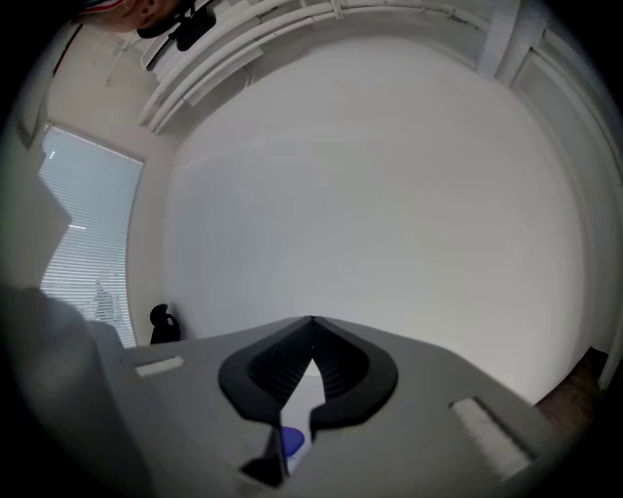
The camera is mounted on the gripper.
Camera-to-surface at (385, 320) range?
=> From where the picture was taken, the surface at (385, 320) is about 37.8 cm away.
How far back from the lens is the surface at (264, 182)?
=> The photo places the surface at (264, 182) at a depth of 55.4 cm.
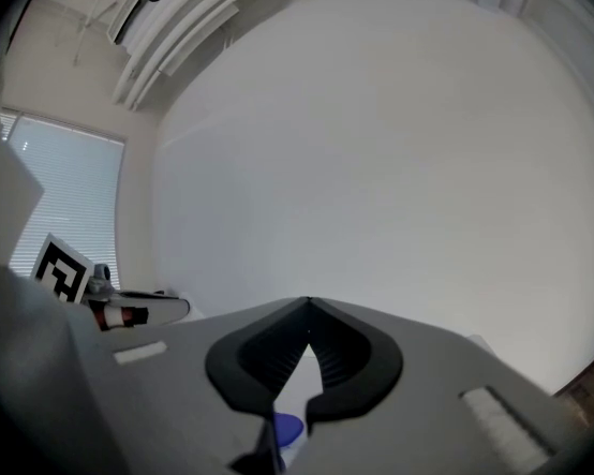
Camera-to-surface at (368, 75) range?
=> From where the picture was taken, the surface at (368, 75) is about 33.4 cm away.
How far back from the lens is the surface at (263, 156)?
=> The photo places the surface at (263, 156) at a depth of 52.5 cm.
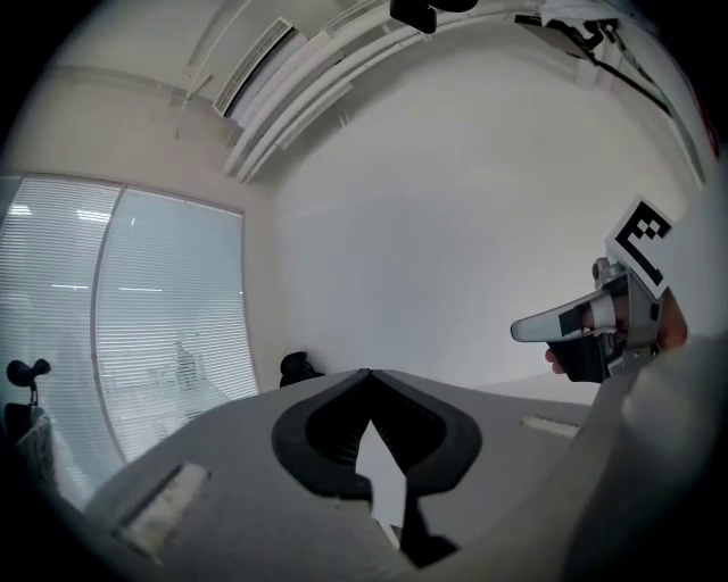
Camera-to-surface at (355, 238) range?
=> From where the picture was taken, the surface at (355, 238) is about 93.4 cm away.
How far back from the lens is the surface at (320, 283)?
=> The photo places the surface at (320, 283) at a depth of 106.8 cm.
